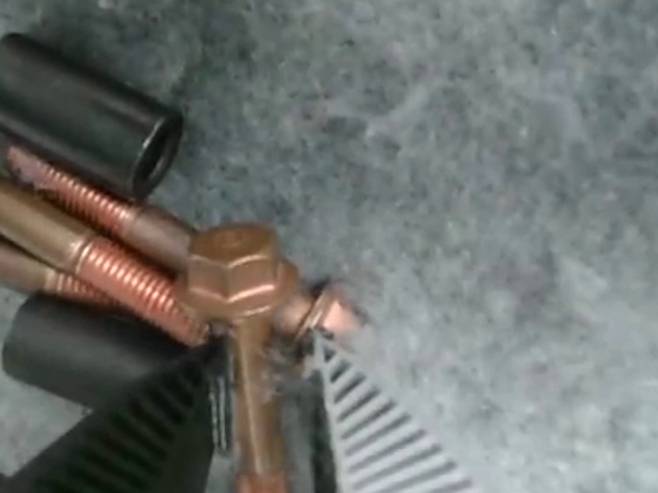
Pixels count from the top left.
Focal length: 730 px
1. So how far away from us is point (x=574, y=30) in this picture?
Roughly 11.2 cm.
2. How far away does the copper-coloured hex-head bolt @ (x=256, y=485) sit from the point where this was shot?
Estimated at 12.8 cm.
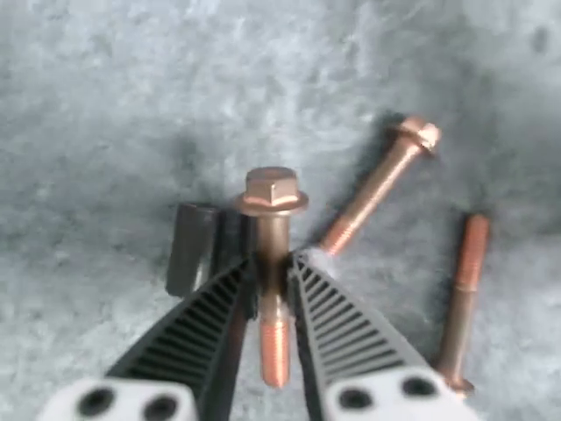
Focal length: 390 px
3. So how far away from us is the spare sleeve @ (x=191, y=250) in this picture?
Roughly 14.0 cm.
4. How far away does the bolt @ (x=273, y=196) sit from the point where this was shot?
Estimated at 10.5 cm.
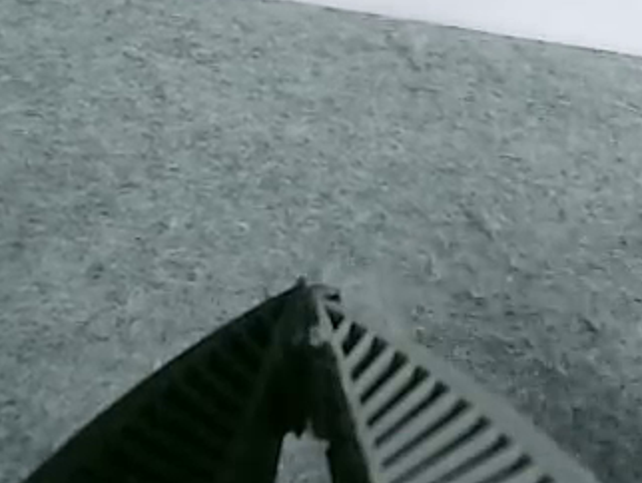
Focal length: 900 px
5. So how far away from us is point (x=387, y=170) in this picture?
Roughly 34.7 cm.
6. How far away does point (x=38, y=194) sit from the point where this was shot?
Estimated at 29.7 cm.
